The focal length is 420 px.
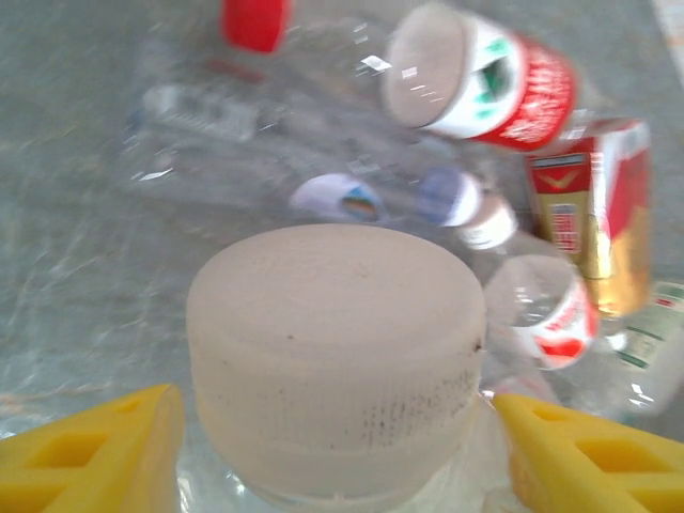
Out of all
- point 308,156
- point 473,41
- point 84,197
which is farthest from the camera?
point 308,156

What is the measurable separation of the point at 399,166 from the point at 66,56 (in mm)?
173

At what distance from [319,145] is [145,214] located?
0.095m

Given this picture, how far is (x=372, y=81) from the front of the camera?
0.786ft

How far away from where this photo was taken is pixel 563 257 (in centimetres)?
26.9

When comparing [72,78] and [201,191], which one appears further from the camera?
[201,191]

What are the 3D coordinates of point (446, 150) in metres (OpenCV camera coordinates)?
(0.072, -0.071, 0.276)

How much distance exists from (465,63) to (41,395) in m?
0.234

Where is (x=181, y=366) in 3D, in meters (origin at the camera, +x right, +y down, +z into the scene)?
(-0.075, 0.052, 0.201)

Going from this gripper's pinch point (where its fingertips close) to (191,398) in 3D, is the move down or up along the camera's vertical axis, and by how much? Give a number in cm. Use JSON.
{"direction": "down", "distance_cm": 3.4}

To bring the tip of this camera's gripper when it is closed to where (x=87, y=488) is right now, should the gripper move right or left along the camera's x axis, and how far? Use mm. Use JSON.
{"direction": "left", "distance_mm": 35}

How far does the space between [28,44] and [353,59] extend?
14.8 cm

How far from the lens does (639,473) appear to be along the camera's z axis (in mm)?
60

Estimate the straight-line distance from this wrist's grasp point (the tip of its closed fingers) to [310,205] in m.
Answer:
0.149

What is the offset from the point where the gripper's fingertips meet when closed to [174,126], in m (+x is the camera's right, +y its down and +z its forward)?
(-0.054, -0.077, 0.043)

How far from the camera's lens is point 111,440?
0.069 meters

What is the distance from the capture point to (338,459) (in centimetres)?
7.8

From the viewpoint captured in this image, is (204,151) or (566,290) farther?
(566,290)

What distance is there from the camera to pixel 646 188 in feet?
0.966

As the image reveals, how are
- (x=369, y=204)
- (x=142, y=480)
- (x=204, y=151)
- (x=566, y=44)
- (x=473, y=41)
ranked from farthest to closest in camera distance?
1. (x=566, y=44)
2. (x=369, y=204)
3. (x=473, y=41)
4. (x=204, y=151)
5. (x=142, y=480)

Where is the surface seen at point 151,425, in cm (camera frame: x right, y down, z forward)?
(-3.3, 3.0, 7.5)

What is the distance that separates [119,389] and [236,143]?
12.4cm

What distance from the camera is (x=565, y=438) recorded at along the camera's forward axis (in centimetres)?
6.9

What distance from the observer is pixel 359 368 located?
0.249 feet

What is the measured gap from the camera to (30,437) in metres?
0.070

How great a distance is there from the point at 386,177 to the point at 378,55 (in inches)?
2.74

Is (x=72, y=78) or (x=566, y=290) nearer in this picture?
(x=72, y=78)
